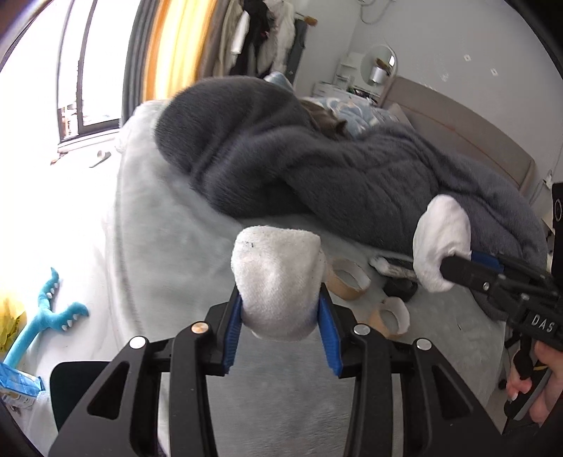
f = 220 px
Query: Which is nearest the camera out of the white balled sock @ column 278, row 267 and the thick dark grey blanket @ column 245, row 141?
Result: the white balled sock
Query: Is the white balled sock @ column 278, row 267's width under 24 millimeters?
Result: no
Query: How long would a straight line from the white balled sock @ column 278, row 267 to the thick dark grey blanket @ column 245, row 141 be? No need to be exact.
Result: approx. 18 centimeters
